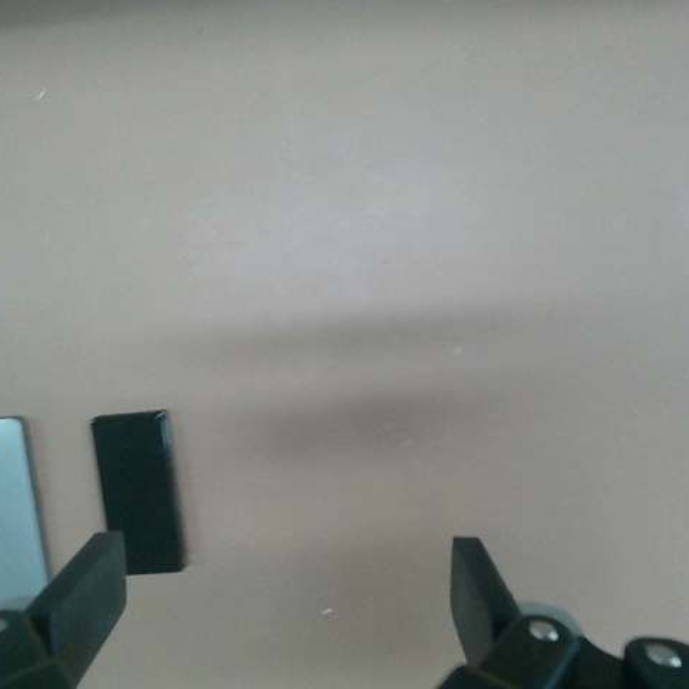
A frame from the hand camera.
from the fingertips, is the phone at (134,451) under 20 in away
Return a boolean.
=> true
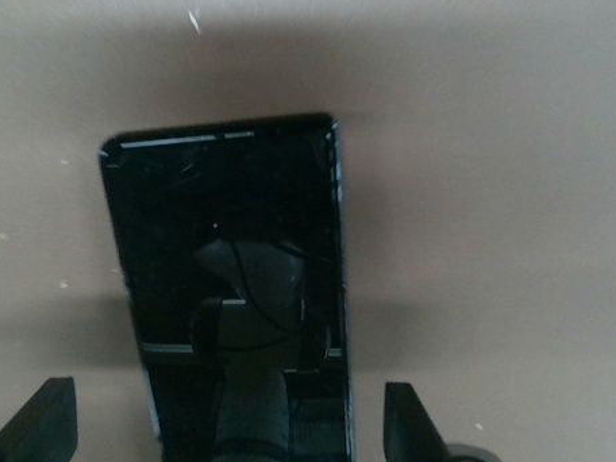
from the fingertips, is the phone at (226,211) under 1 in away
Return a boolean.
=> false
